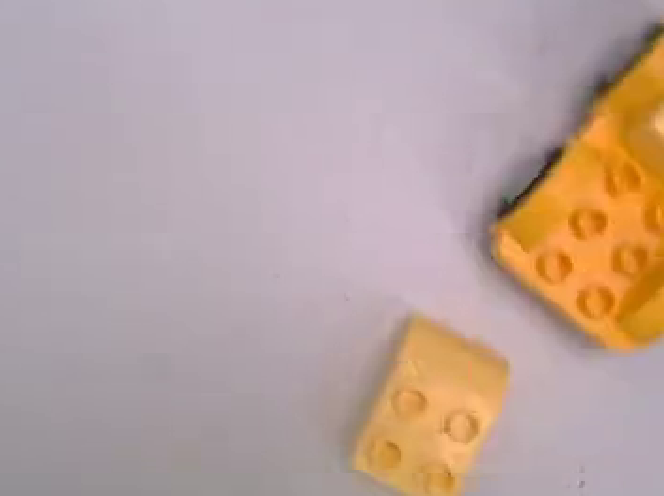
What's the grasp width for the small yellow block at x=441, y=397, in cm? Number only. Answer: 3.1
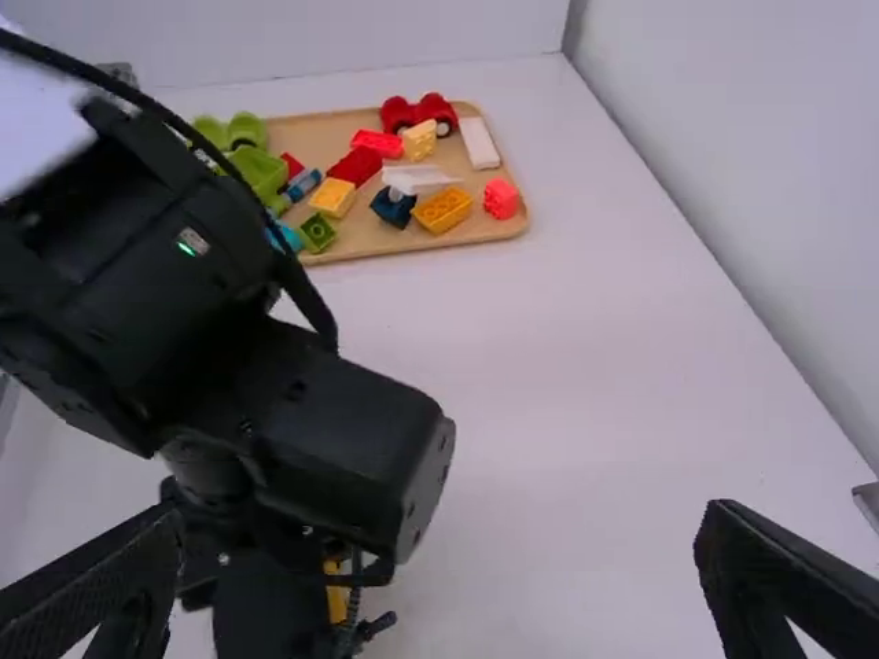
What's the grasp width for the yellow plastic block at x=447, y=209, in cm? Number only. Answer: 3.9
